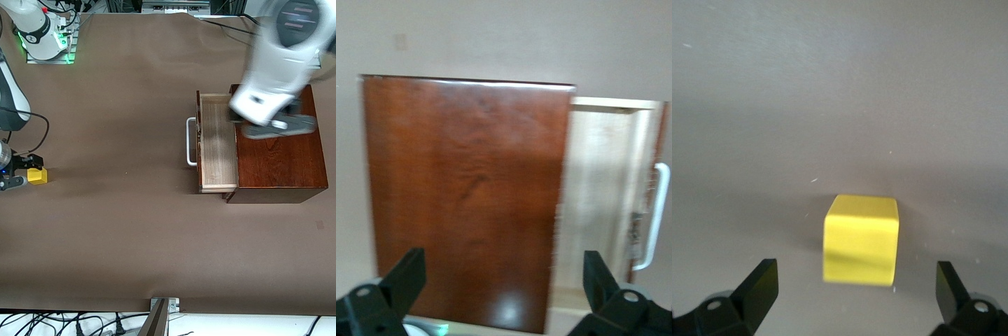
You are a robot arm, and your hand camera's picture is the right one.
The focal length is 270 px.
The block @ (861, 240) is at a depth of 18 centimeters.
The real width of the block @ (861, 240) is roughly 5 centimeters.
